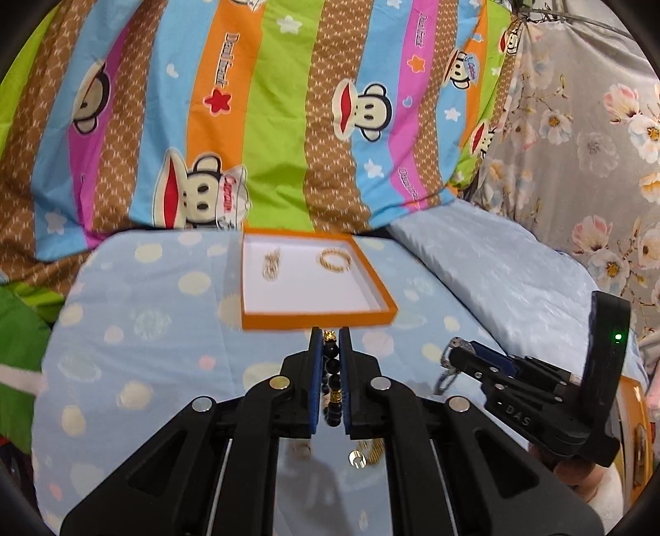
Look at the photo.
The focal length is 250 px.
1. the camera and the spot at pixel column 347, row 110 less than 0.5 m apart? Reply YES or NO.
NO
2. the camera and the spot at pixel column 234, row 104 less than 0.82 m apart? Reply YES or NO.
YES
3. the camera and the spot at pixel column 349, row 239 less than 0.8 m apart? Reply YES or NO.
YES
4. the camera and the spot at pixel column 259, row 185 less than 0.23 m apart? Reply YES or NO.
NO
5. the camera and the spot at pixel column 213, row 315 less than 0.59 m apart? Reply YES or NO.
YES
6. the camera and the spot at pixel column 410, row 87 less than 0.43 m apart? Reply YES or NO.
NO
